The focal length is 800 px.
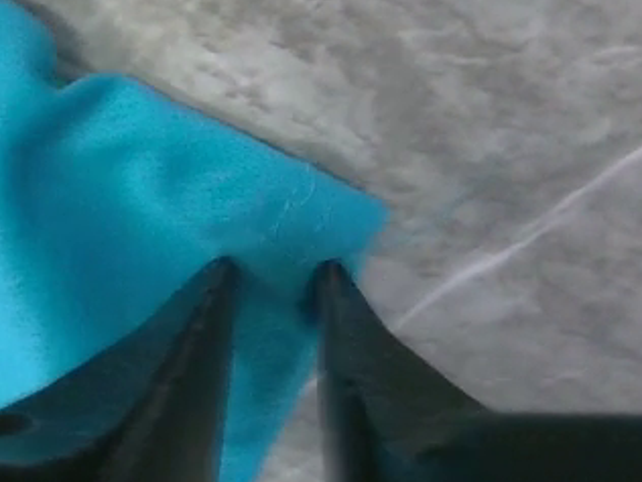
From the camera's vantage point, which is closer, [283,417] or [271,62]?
[271,62]

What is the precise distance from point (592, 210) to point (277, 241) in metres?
0.06

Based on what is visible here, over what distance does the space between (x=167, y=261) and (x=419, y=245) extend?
4.8cm

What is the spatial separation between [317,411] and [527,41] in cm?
8.4

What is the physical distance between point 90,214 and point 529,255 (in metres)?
0.09

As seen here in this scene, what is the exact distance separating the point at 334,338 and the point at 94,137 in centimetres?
5.5

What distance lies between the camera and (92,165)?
0.453 ft

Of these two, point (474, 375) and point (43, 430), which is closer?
point (43, 430)

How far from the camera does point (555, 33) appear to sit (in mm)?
143

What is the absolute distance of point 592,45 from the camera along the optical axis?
145 mm

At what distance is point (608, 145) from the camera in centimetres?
15.3

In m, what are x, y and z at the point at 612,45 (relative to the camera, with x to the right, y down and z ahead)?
(0.054, -0.036, 0.146)

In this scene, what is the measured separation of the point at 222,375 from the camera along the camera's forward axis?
0.499 ft

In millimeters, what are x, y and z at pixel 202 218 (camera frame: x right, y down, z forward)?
(-22, -4, 145)

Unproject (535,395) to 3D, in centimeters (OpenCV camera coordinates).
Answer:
(4.5, 3.3, 17.3)

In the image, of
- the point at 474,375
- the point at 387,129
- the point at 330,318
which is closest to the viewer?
the point at 330,318

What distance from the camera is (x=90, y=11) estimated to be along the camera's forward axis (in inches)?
5.14

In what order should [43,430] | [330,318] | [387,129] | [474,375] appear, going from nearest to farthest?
1. [43,430]
2. [330,318]
3. [387,129]
4. [474,375]

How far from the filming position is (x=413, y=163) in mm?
149

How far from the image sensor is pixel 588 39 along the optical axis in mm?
144

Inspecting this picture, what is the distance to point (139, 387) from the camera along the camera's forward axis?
0.296 ft

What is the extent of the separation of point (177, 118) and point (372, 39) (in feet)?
0.12
